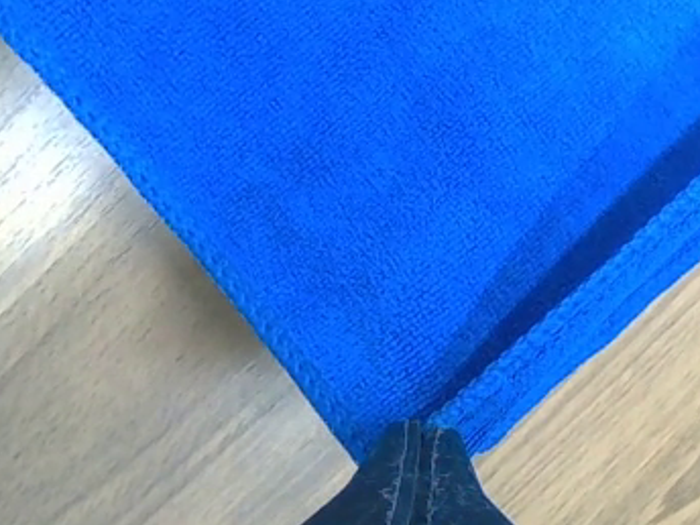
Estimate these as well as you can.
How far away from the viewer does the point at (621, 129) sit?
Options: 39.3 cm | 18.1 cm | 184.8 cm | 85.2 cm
18.1 cm
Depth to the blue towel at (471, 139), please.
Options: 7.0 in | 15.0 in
7.0 in
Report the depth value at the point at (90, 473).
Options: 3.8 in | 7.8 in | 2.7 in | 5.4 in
7.8 in
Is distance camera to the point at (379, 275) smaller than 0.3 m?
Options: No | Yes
Yes
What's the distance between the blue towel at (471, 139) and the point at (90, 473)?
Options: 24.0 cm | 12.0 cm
12.0 cm
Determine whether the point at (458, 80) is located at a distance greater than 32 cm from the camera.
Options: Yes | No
No
